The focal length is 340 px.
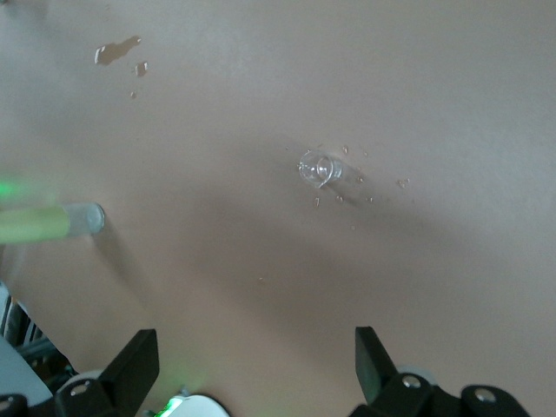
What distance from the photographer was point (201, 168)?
635 millimetres

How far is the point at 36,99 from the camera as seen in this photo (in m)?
0.848

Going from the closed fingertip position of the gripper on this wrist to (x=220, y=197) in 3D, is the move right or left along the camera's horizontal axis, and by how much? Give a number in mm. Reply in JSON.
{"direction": "left", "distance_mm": 99}

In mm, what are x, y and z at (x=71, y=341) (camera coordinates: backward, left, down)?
(-866, 542, 343)

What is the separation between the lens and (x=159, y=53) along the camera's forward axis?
659 mm

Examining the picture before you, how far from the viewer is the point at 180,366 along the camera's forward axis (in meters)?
0.702

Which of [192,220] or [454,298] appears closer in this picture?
[454,298]

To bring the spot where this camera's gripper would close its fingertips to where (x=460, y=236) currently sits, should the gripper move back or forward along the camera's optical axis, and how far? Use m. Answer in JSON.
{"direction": "forward", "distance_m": 0.290}

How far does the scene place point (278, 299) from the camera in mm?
586

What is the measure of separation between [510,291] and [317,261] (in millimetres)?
266

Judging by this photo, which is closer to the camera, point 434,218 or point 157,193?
point 434,218

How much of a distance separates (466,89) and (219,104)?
0.394 meters

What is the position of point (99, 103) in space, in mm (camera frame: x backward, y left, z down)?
(-747, 404, -238)

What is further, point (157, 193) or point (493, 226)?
point (157, 193)

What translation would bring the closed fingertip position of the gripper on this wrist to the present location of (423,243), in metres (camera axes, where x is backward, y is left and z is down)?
(-0.312, -0.214, -0.012)

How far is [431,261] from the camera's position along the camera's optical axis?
0.473 metres

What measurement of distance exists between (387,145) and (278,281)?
0.936 feet

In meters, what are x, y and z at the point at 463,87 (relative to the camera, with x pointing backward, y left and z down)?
(-0.437, -0.241, -0.161)

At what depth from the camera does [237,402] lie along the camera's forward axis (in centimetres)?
64.3

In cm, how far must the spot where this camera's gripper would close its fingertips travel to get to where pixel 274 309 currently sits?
44.2

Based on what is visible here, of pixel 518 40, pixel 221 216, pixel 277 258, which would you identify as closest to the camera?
pixel 518 40

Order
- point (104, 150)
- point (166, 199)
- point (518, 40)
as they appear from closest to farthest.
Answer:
point (518, 40)
point (166, 199)
point (104, 150)

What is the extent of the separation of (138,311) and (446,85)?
728mm

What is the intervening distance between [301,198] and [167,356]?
1.522 ft

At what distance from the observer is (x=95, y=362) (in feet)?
2.718

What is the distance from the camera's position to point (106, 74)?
729 millimetres

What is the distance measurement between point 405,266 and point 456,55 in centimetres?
29.4
